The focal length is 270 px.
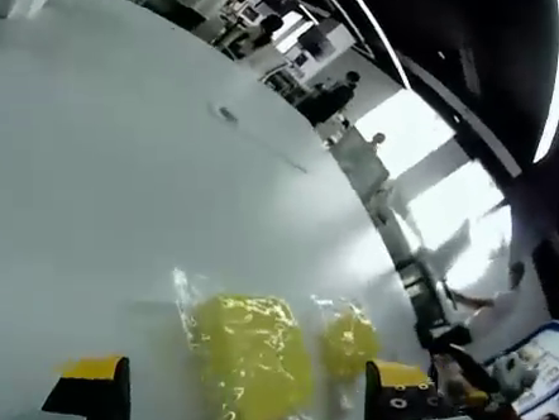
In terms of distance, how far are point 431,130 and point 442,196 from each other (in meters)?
1.220

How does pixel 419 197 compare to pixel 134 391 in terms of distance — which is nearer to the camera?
pixel 134 391

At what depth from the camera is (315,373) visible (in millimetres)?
210

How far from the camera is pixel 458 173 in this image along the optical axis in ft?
12.191

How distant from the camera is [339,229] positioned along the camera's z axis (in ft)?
1.647

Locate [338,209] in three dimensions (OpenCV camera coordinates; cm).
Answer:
(12.9, -0.2, 58.1)

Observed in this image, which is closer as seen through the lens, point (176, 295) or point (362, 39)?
point (176, 295)

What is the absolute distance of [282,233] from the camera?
30.7 cm

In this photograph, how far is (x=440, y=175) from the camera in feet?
12.756

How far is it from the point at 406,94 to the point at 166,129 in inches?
213.83

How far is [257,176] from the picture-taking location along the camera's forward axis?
34.3 cm

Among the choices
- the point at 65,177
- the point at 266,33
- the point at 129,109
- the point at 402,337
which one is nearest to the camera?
the point at 65,177

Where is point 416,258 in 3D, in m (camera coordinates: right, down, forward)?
(0.530, 0.172, 0.921)

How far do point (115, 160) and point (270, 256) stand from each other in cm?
16.6

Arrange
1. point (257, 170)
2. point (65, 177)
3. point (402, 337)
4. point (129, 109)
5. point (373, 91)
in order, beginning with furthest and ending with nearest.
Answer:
point (373, 91), point (402, 337), point (257, 170), point (129, 109), point (65, 177)

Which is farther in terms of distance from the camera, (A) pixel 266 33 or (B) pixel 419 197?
(B) pixel 419 197

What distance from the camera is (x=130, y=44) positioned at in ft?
0.966

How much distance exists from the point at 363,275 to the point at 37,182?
0.500 m

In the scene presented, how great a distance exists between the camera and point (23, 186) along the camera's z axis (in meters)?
0.101

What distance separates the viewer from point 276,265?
26.1cm

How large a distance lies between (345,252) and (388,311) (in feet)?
0.614

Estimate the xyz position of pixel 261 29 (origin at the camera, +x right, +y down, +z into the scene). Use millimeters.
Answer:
(-119, -1741, 2152)

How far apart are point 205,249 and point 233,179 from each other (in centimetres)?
11.5
